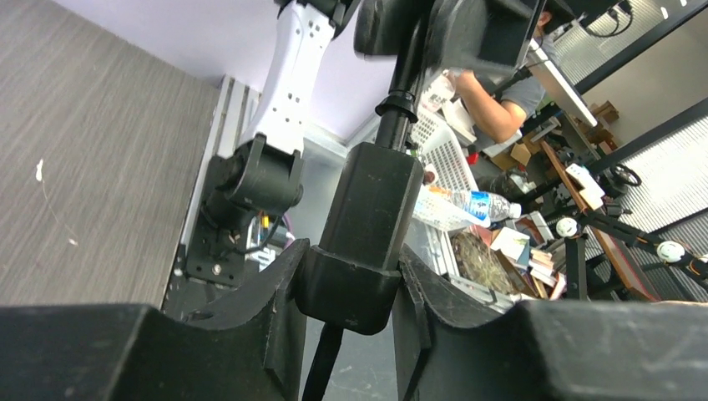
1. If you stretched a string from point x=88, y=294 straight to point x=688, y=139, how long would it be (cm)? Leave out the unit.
440.2
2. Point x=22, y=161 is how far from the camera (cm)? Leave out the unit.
37.0
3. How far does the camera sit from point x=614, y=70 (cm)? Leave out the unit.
408.3
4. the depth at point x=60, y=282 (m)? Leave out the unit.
0.336
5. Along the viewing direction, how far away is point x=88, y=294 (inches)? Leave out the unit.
13.6
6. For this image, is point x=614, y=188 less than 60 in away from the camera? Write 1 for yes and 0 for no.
0
